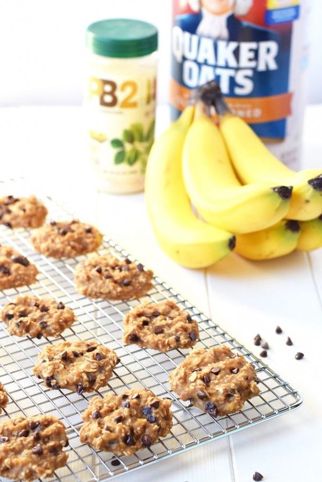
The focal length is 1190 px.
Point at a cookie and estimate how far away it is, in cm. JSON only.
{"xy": [125, 422], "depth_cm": 88.1}
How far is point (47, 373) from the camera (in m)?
0.925
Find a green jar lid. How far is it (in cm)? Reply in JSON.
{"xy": [122, 38], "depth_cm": 115.1}
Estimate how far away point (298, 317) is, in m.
1.042
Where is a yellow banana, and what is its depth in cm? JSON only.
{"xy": [177, 206], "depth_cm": 111.9}
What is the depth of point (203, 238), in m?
1.071
